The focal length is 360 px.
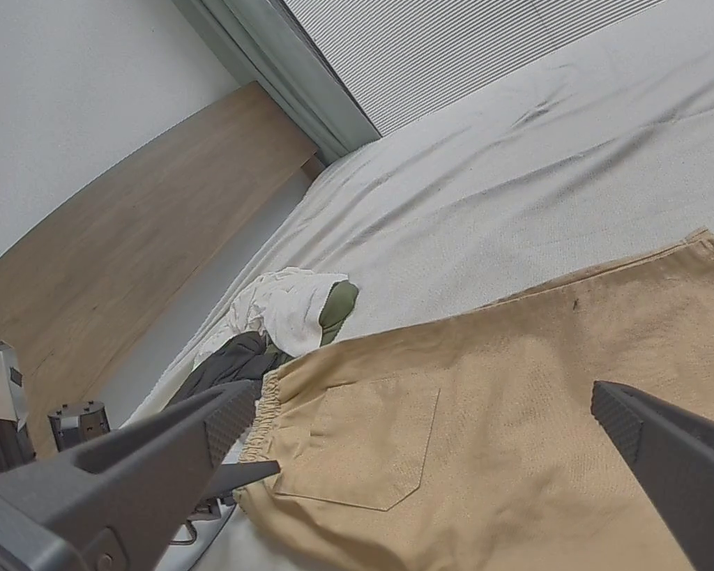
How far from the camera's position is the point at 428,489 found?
233 millimetres

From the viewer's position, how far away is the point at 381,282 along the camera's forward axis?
52.4 cm

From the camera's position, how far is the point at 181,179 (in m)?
1.06

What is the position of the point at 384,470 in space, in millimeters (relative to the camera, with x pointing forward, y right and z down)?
(267, 17, 141)

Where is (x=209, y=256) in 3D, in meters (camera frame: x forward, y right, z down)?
(1.084, -0.449, -0.076)

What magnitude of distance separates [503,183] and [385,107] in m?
0.97

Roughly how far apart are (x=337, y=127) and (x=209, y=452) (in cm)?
138.0

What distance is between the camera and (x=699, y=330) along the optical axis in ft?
0.58

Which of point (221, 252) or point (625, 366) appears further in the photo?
point (221, 252)

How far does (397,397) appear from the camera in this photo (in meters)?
0.32

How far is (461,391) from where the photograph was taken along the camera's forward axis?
11.17 inches

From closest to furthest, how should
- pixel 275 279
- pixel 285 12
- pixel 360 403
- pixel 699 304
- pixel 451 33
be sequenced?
pixel 699 304
pixel 360 403
pixel 275 279
pixel 451 33
pixel 285 12

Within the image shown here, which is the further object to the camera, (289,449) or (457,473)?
(289,449)

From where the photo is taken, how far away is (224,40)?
1.16 m

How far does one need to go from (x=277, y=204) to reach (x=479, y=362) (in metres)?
1.18

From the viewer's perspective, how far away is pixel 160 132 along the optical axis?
3.558ft

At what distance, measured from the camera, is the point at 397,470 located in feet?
0.86

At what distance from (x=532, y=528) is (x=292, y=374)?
11.12 inches

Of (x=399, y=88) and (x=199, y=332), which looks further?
(x=399, y=88)

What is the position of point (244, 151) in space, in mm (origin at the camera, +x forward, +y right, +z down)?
(1218, -413, -457)

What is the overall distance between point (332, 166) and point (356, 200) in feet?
2.05

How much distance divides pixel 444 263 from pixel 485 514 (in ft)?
0.99

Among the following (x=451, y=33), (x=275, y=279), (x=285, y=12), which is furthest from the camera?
(x=285, y=12)
